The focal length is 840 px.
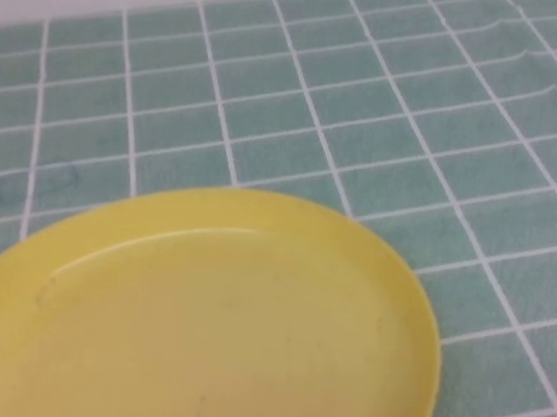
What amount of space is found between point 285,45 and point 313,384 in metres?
0.29

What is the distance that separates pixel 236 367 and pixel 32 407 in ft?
0.26

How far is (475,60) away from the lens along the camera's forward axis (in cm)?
52.8

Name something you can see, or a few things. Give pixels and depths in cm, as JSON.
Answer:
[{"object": "yellow plate", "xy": [161, 381], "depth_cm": 33.5}]

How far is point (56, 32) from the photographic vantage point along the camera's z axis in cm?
58.3

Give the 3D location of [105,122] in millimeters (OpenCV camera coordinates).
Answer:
(-99, -50, 496)

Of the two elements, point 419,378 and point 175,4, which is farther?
point 175,4

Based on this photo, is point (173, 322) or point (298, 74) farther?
point (298, 74)

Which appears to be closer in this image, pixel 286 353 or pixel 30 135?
pixel 286 353

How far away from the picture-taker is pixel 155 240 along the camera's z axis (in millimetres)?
396

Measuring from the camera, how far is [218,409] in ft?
1.06

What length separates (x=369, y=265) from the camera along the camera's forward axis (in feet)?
1.20

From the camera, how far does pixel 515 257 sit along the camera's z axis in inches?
15.20

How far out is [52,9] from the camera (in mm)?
607

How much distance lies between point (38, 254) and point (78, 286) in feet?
0.08

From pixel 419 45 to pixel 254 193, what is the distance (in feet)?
0.68

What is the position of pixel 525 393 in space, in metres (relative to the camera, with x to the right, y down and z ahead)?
(0.097, 0.073, 0.325)

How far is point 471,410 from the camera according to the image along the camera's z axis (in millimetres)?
320
